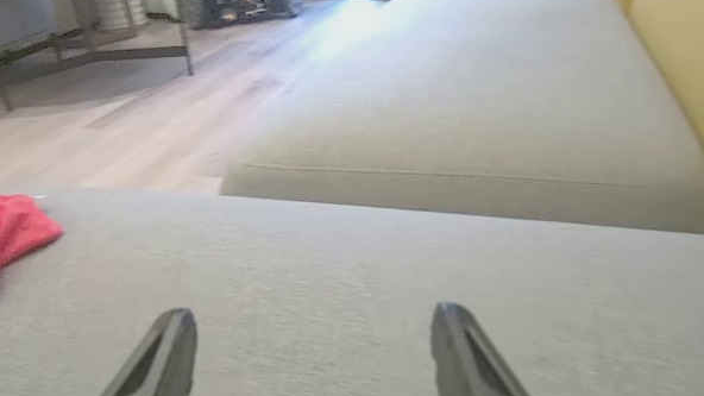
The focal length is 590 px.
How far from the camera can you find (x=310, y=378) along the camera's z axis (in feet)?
0.998

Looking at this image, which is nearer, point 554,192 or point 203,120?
point 554,192

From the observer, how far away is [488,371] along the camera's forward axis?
0.093 meters

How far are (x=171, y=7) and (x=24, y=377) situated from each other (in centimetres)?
359.5

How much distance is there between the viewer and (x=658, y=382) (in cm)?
29.1

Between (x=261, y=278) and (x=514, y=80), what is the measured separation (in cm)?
56.1

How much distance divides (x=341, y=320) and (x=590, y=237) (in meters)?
0.207

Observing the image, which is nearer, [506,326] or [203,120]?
[506,326]

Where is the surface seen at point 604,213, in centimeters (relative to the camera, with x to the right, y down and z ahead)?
(25.8, 1.8, 62.4)

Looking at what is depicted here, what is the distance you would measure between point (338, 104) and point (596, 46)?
45.6cm

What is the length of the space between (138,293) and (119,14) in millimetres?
3281

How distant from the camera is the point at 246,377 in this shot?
307 millimetres

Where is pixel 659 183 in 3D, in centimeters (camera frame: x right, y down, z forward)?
(31.2, -1.3, 62.6)

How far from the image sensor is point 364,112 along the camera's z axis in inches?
30.00

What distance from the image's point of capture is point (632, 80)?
84.7 cm

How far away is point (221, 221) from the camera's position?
0.495m

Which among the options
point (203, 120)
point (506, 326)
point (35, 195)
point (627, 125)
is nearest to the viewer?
point (506, 326)

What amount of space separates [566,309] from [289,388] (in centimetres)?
17.0

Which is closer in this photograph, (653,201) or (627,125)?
(653,201)

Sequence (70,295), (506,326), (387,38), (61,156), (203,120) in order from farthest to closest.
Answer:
(203,120) → (61,156) → (387,38) → (70,295) → (506,326)

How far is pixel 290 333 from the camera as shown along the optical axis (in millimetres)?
339

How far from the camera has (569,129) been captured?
688mm

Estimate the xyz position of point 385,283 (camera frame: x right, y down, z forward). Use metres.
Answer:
(0.022, 0.056, 0.382)
